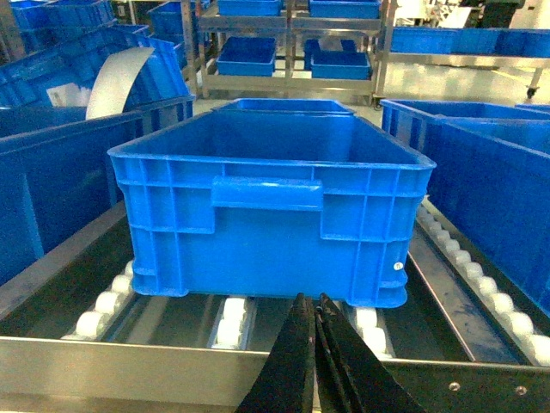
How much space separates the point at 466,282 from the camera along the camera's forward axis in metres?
0.471

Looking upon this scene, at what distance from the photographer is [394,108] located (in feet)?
3.176

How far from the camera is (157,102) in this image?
829 mm

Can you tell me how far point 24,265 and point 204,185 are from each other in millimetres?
265

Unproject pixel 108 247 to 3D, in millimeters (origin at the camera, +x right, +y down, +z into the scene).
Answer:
(-249, 46, 494)

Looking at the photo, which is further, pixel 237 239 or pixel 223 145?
pixel 223 145

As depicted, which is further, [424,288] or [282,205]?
[424,288]

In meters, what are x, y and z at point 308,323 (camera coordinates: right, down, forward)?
(0.006, 0.025, 0.082)

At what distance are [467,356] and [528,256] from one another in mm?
187

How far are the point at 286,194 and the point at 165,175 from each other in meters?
0.116

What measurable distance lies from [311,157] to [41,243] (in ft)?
1.634

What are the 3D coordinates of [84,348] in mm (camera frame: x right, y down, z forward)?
(-170, 114, 297)

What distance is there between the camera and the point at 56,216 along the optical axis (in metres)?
0.461

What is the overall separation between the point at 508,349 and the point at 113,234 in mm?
505

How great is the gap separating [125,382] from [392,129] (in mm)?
915

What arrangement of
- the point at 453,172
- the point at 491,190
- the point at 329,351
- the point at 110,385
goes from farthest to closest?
the point at 453,172
the point at 491,190
the point at 110,385
the point at 329,351

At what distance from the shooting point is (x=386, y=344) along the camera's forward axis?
1.131ft

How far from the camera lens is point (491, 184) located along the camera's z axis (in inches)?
19.24

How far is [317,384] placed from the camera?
8.1cm

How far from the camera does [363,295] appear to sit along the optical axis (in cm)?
37.5

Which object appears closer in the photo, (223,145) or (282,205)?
(282,205)

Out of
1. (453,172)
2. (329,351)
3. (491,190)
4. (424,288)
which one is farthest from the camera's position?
(453,172)

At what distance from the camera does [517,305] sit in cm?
42.8
